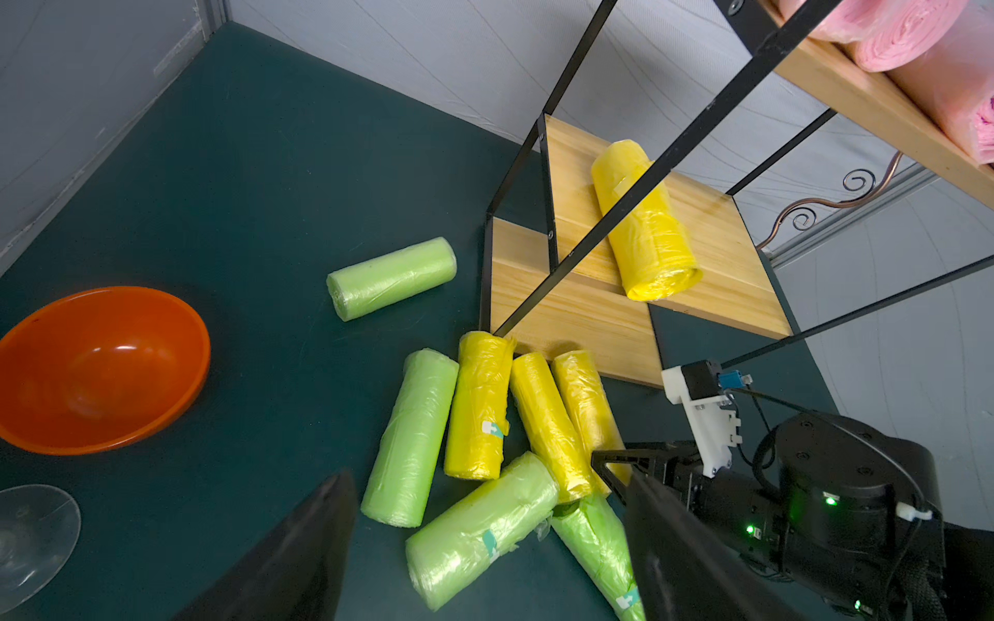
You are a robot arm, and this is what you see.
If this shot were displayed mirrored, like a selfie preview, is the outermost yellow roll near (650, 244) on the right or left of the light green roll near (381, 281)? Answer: Left.
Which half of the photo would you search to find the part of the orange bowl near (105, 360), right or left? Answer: Left.
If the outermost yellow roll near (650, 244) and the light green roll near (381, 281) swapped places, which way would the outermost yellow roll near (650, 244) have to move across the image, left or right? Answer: Left.
